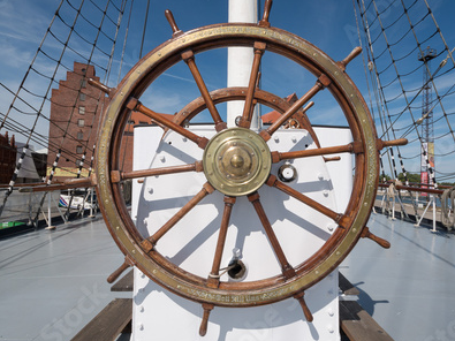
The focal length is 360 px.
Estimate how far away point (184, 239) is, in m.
2.259
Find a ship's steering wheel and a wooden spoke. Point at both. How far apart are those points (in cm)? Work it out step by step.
Ship's steering wheel: pixel (239, 163), depth ≈ 196.7 cm
Wooden spoke: pixel (154, 172), depth ≈ 205.3 cm
Offset in the image plane ≈ 47.6 cm
Depth offset = 205.3 - 196.7 = 8.6 cm
Straight-line distance = √(offset in the image plane² + depth offset²) = √(47.6² + 8.6²) = 48.4 cm
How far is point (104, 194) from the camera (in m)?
2.003
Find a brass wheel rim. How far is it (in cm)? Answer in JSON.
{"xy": [252, 287], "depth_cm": 202.0}
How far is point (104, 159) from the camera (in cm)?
201.0
